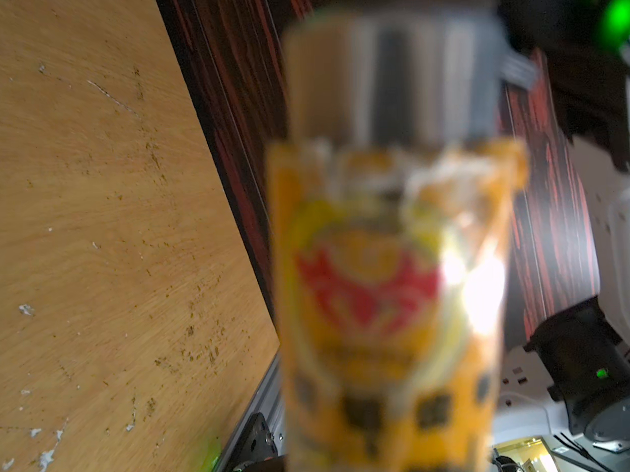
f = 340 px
Estimate how far from the lens the spot at pixel (190, 409) is. Reply in plain English.
Roughly 362 mm from the viewpoint.
Give me the depth of the spot at pixel (278, 127). Reply in plain English.
Looks like 596 mm.
Along the viewing direction, how far away is the spot at pixel (561, 188)? Reply in plain English.
I'd say 536 mm.
Is the spot at pixel (226, 417) nearer the camera than the spot at pixel (519, 133), or is it the reverse? Reply in plain English.
The spot at pixel (226, 417), it seems.
Tell me the distance from the camera to the spot at pixel (148, 365). Reply in plain English.
It's roughly 332 mm from the lens.
